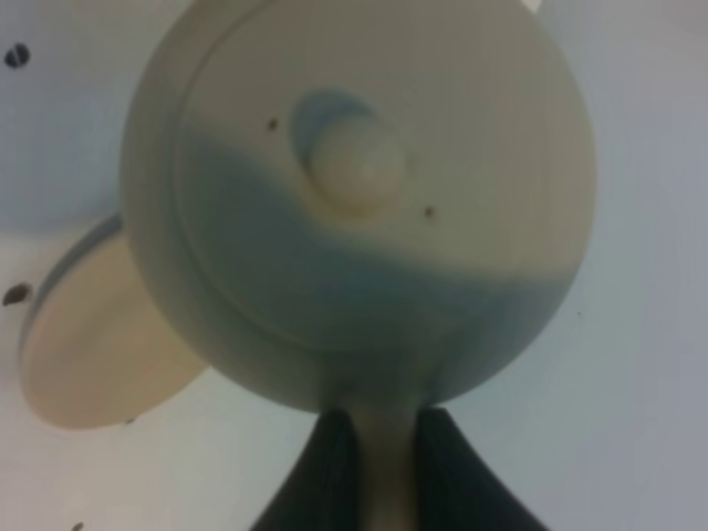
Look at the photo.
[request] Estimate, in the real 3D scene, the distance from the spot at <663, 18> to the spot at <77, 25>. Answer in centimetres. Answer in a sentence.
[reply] The vector from the spot at <663, 18> to the spot at <77, 25> has a length of 30.6cm.
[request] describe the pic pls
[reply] A blurry close-up of a pale round object with a raised knob and two small dark dots, above two dark gripper fingers, with a beige rounded shape at left on a whitish surface with dark spots.
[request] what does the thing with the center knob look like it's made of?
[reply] smooth plastic or ceramic, hard to tell which
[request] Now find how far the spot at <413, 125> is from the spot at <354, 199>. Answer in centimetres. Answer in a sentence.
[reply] The real-world distance between the spot at <354, 199> and the spot at <413, 125> is approximately 2.1cm.
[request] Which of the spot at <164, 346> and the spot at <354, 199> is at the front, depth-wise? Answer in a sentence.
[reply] The spot at <164, 346> and the spot at <354, 199> differ in depth, and the closer of them is the spot at <354, 199>.
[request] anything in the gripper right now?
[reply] looks like a pale handle-like part between the fingers
